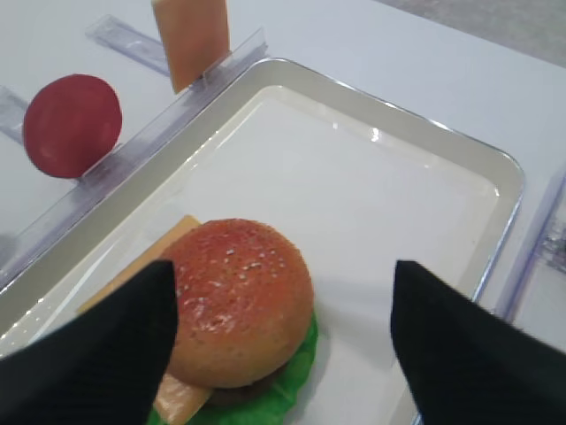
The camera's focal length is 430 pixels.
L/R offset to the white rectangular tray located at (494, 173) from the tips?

0.169 m to the right

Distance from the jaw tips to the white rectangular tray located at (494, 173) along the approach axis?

around 0.224 m

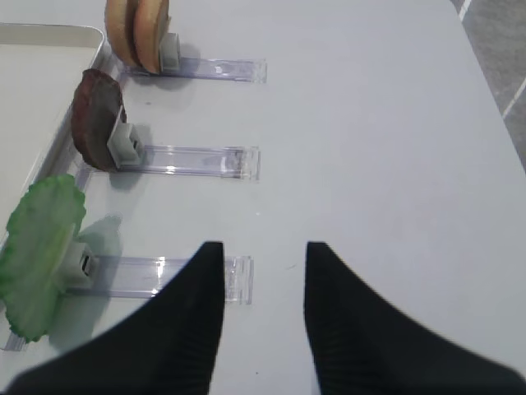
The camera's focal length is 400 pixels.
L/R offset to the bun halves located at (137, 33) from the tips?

0.131 m to the left

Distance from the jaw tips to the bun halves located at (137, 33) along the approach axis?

around 0.348 m

